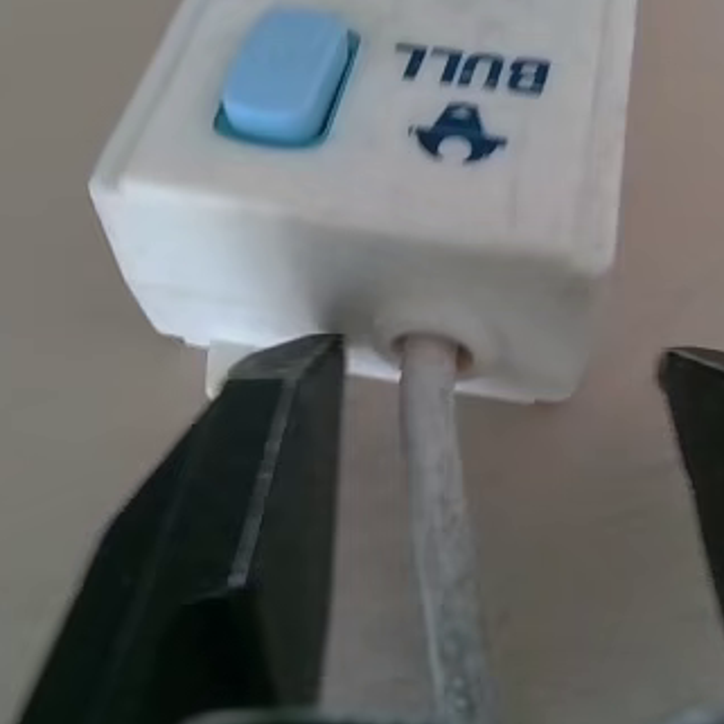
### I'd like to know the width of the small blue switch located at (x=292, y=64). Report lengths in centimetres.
1.2

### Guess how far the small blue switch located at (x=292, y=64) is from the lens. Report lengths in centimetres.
10.4

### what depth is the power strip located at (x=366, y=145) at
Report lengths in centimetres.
10.2

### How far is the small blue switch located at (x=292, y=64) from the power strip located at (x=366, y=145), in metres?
0.013

